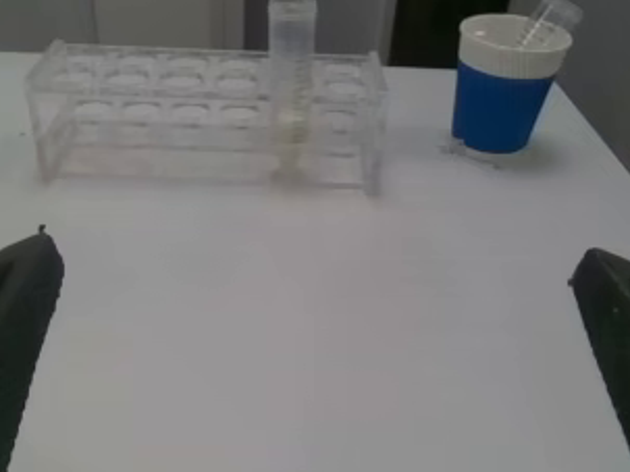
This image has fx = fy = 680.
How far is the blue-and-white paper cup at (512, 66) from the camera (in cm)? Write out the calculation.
True size ≈ 10.3 cm
Opposite edges: (506, 152), (517, 15)
Apparent size = √((517 − 506)² + (152 − 15)²) = 137 px
Distance from the camera = focal length × true size / apparent size = 680 × 10.3 / 137 = 51.1 cm
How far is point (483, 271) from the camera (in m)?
0.410
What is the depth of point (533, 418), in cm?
32.3
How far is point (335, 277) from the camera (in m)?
0.401
